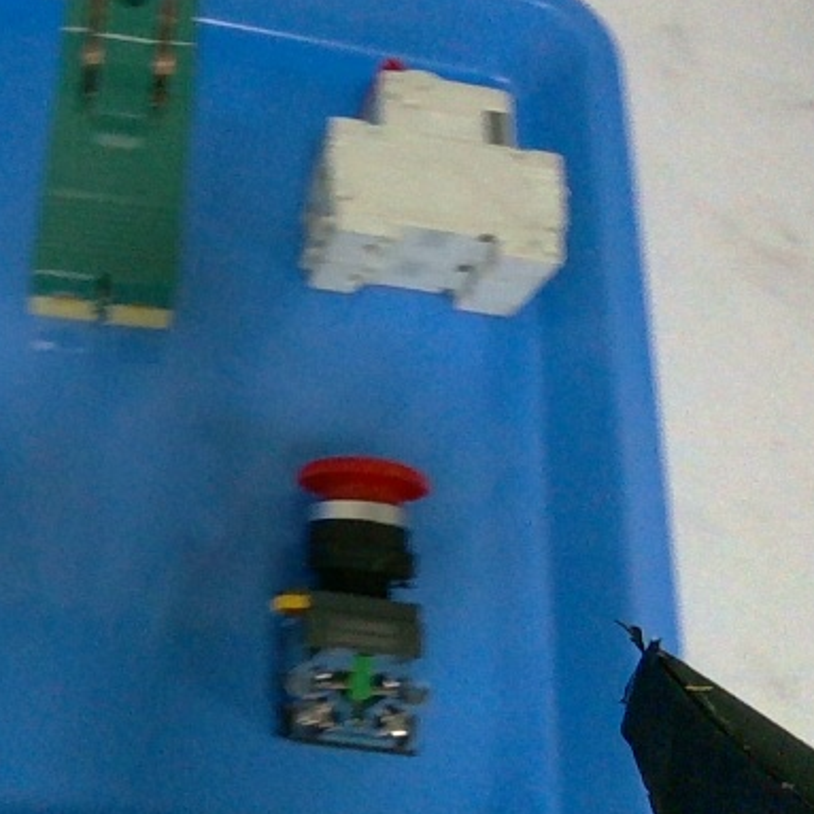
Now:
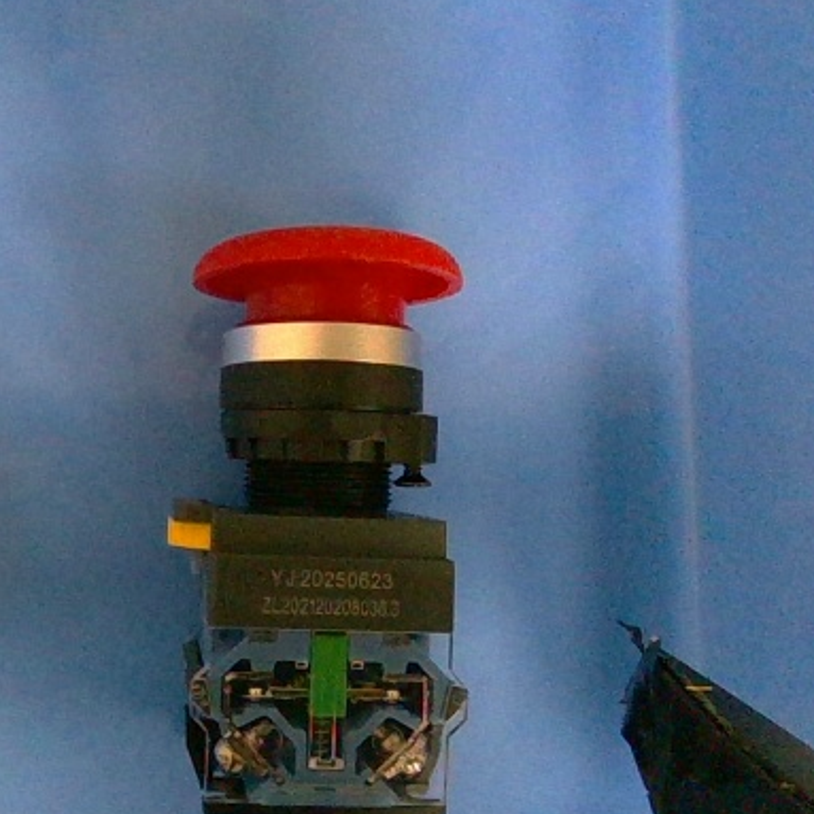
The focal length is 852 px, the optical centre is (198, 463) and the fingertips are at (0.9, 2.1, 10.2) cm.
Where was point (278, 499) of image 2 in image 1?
[335, 586]
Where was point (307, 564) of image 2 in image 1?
[353, 617]
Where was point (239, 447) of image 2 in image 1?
[316, 560]
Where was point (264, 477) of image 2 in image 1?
[327, 576]
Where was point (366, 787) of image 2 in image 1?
[378, 738]
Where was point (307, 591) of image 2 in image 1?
[353, 631]
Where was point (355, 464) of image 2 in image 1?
[375, 572]
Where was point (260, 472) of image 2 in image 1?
[325, 574]
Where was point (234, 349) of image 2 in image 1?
[316, 512]
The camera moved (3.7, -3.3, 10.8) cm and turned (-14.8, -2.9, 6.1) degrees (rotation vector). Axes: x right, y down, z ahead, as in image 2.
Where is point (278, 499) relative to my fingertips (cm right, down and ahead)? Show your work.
Match in image 1: (335, 586)
Lens distortion: small
Without the rotation = (335, 586) rotated by (14.8, 2.9, -6.1) degrees = (380, 347)
Shift in y = 347 - 499 = -152 px
Pixels from centre = 347 - 463 = -116 px
Depth = (focal length * move down - pixels from centre * move ahead) / shift = (852 * (-3.3) - (-116) * 10.8) / (-152) = (-2811.6 - (-1252.8)) / (-152) = -1558.8 / (-152) = 10.3 cm
Right of the camera = (x - centre x) * depth / focal length = (278 - 198) * 10.3 / 852 = 1.0 cm
Down from the camera = (y - centre y) * depth / focal length = (499 - 463) * 10.3 / 852 = 0.4 cm
From the fingertips = (right, down, depth) - fingertips = (1.0, 0.4, 10.3) - (0.9, 2.1, 10.2) = (0.1, -1.7, 0.1) cm
Between the fingers? maybe
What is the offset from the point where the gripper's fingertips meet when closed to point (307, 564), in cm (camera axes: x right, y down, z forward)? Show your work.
Match in image 1: (353, 617)
Lens distortion: small
Without the rotation = (353, 617) rotated by (14.8, 2.9, -6.1) degrees = (400, 376)
Shift in y = 376 - 564 = -188 px
Pixels from centre = 376 - 463 = -87 px
Depth = (focal length * move down - pixels from centre * move ahead) / shift = (852 * (-3.3) - (-87) * 10.8) / (-188) = (-2811.6 - (-939.6)) / (-188) = -1872 / (-188) = 10.0 cm
Right of the camera = (x - centre x) * depth / focal length = (307 - 198) * 10.0 / 852 = 1.3 cm
Down from the camera = (y - centre y) * depth / focal length = (564 - 463) * 10.0 / 852 = 1.2 cm
From the fingertips = (right, down, depth) - fingertips = (1.3, 1.2, 10.0) - (0.9, 2.1, 10.2) = (0.4, -0.9, -0.2) cm
Between the fingers? yes
